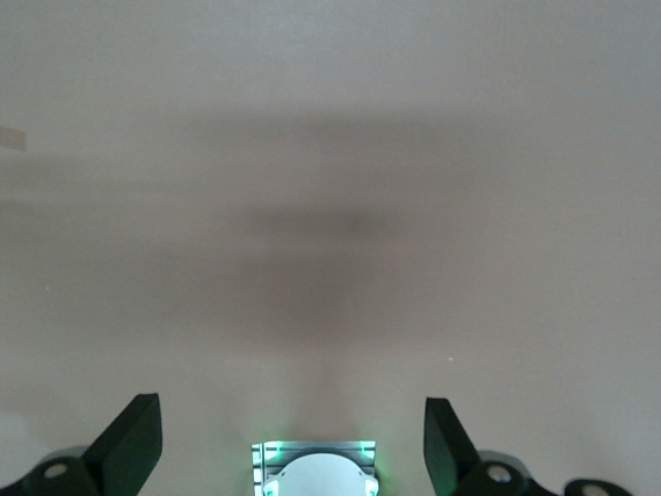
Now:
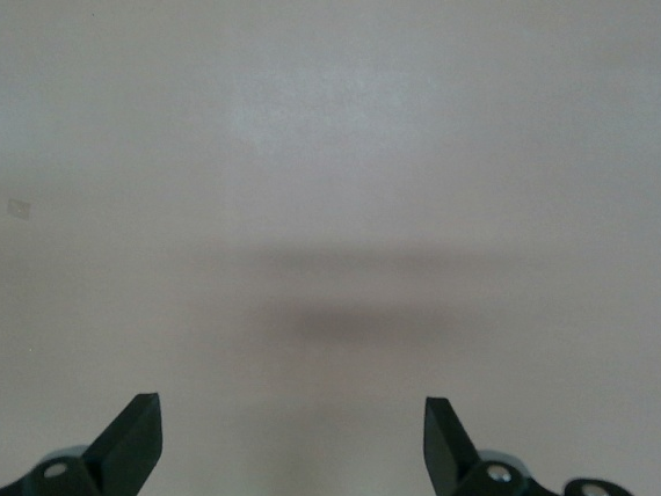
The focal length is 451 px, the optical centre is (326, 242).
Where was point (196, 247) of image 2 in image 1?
[222, 179]
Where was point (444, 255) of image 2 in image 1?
[482, 184]
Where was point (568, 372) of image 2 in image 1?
[586, 292]
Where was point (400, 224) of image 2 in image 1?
[440, 152]
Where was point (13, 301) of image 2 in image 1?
[22, 240]
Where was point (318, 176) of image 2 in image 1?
[356, 100]
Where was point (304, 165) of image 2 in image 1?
[341, 87]
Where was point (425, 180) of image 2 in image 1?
[470, 105]
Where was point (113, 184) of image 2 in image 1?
[122, 110]
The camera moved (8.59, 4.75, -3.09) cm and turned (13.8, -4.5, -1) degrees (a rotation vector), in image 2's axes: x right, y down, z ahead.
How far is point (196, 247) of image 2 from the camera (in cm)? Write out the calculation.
Match in image 1: (222, 179)
Lens distortion: small
With the camera's turn undone = (222, 179) rotated by (-13.8, 4.5, 1) degrees = (259, 287)
Disparity in x = 259 - 196 = 63 px
Pixels from centre = 259 - 326 = -67 px
Depth = (focal length * move right - pixels from centre * move ahead) / disparity = (451 * 8.59 - (-67) * (-3.09)) / 63 = (3874.09 - 207.03) / 63 = 3667.06 / 63 = 58.2 cm
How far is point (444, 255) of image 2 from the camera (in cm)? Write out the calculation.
Match in image 1: (482, 184)
Lens distortion: small
With the camera's turn undone = (482, 184) rotated by (-13.8, 4.5, 1) degrees = (523, 296)
Disparity in x = 523 - 444 = 79 px
Pixels from centre = 523 - 326 = 197 px
Depth = (focal length * move right - pixels from centre * move ahead) / disparity = (451 * 8.59 - 197 * (-3.09)) / 79 = (3874.09 - (-608.73)) / 79 = 4482.82 / 79 = 56.7 cm
